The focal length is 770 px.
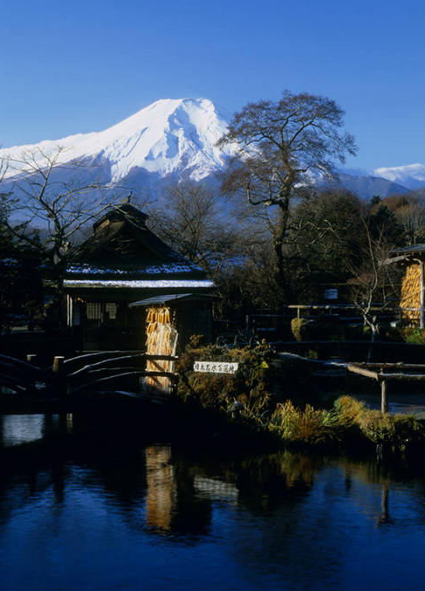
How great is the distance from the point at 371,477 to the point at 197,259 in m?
38.6

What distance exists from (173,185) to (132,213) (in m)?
23.7

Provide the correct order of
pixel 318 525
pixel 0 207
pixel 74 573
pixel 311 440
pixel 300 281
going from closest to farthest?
pixel 74 573 < pixel 318 525 < pixel 311 440 < pixel 0 207 < pixel 300 281

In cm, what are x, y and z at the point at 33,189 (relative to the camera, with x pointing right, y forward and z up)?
(-929, 3986, 548)

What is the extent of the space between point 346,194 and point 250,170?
58.5 ft

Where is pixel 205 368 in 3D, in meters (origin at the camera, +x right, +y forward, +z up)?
(-0.16, 18.04, -1.71)

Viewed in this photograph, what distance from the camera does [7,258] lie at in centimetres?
3245

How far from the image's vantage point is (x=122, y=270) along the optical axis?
37.0 meters

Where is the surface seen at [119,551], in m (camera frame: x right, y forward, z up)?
(-1.35, 11.24, -3.69)

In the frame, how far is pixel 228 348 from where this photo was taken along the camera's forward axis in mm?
19159

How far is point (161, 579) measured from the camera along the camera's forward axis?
10267 mm

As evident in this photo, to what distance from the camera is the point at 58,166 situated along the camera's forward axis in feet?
132

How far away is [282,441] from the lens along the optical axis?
1696 centimetres

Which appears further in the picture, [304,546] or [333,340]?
[333,340]

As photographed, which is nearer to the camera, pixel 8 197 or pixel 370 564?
pixel 370 564

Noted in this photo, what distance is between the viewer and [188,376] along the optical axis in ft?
61.4

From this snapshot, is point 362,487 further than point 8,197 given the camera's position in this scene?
No

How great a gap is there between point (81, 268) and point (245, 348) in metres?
18.7

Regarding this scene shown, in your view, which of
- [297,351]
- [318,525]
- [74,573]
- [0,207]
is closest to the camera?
[74,573]

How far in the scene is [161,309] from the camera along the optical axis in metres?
20.8

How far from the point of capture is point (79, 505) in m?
13.2

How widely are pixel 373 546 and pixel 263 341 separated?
7.90 m

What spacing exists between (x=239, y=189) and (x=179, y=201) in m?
7.96
